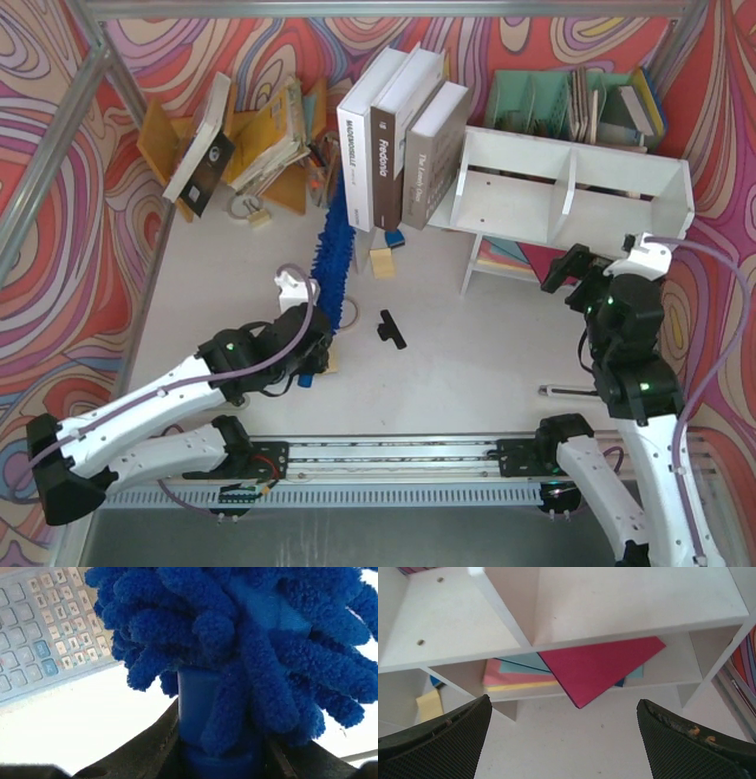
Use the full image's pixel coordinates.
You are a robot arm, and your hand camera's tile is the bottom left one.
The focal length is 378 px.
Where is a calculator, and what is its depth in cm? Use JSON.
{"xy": [25, 632], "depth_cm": 24.3}
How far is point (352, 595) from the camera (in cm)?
8.3
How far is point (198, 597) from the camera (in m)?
0.084
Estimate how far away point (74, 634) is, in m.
0.248
